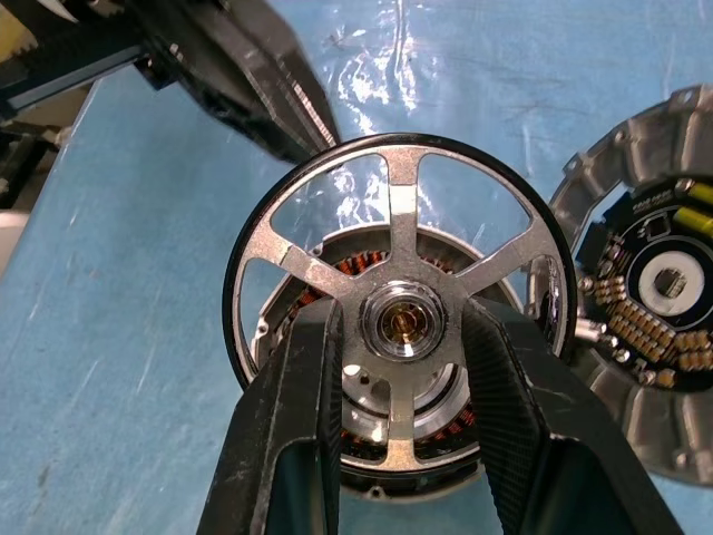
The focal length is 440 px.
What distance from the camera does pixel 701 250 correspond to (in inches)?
4.14

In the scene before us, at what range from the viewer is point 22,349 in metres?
0.183

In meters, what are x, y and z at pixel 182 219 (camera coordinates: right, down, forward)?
(-0.079, -0.024, 0.207)

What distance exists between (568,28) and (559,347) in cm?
23.2

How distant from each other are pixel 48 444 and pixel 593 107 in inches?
11.61

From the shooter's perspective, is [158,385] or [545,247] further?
[158,385]

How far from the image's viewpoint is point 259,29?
11.2cm

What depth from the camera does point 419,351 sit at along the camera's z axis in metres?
0.100

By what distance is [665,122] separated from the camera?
0.112 meters

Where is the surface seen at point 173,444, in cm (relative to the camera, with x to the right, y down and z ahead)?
(-6.8, 6.7, 16.7)

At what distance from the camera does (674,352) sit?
0.354ft

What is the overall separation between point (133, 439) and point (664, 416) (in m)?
0.174

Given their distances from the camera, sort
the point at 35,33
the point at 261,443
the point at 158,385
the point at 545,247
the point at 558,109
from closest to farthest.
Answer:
the point at 261,443 < the point at 545,247 < the point at 35,33 < the point at 158,385 < the point at 558,109

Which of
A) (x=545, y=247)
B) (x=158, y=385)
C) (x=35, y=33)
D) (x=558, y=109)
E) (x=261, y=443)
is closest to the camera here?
(x=261, y=443)

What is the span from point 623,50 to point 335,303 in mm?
258

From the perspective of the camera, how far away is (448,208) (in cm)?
20.5

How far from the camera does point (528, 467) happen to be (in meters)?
0.062

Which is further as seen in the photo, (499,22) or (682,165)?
(499,22)

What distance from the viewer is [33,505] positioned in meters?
0.160

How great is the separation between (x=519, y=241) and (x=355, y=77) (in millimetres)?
180

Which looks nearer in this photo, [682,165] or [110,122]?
[682,165]

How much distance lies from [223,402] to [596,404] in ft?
0.468

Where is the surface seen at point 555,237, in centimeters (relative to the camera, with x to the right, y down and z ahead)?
(4.4, -0.7, 9.5)
